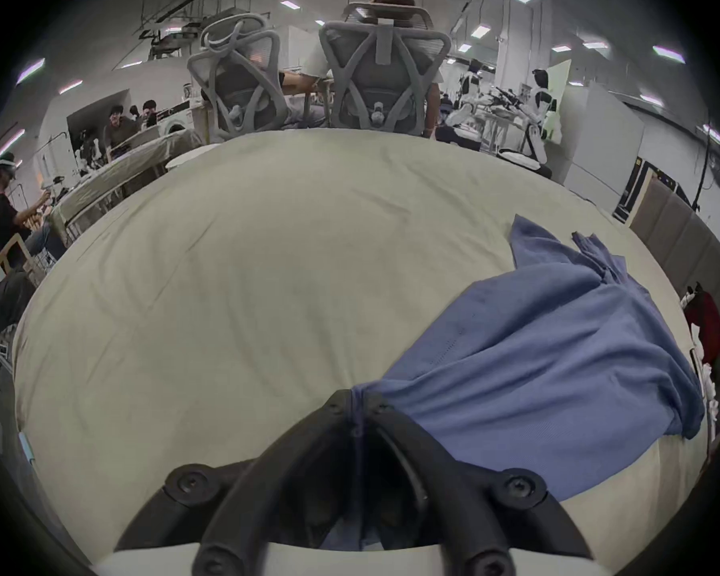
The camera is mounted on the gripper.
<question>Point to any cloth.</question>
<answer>(420, 389)</answer>
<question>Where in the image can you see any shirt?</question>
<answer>(532, 354)</answer>
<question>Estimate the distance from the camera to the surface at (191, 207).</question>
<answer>Its depth is about 0.286 m.</answer>
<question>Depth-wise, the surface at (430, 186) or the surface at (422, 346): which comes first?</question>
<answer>The surface at (422, 346), it seems.</answer>
